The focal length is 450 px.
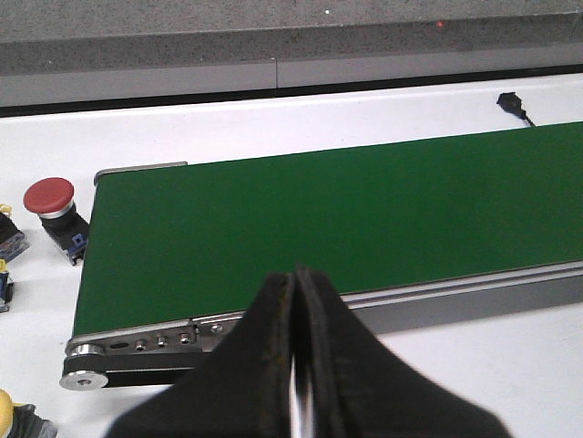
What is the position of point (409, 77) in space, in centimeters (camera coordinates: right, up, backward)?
(15.5, 16.1, -59.5)

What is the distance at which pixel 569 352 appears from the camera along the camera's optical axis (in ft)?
1.167

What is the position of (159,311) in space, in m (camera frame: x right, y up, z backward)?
(-0.089, -0.076, -0.303)

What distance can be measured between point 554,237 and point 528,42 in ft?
1.093

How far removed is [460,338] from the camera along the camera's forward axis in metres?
0.363

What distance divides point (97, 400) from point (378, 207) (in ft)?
0.845

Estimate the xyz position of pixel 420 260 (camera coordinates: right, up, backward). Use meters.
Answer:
(0.095, -0.046, -0.333)

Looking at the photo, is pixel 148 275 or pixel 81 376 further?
pixel 148 275

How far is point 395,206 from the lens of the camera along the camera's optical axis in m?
0.368

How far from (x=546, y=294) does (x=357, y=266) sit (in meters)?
0.161

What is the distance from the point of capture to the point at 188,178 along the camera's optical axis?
387mm

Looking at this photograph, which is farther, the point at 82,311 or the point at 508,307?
the point at 508,307

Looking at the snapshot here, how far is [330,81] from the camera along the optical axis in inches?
23.00

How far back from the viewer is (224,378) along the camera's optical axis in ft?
0.223

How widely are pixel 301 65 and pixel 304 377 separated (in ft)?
1.633

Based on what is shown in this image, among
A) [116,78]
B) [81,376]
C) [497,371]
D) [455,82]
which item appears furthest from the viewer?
[455,82]

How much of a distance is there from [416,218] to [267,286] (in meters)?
0.274

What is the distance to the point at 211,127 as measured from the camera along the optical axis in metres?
0.541

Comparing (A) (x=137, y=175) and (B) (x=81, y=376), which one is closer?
(B) (x=81, y=376)

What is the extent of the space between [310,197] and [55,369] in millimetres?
238

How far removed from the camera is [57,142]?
20.30 inches

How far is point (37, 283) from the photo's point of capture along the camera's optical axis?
1.291 feet

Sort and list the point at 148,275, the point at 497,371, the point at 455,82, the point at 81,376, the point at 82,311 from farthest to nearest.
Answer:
1. the point at 455,82
2. the point at 497,371
3. the point at 148,275
4. the point at 82,311
5. the point at 81,376
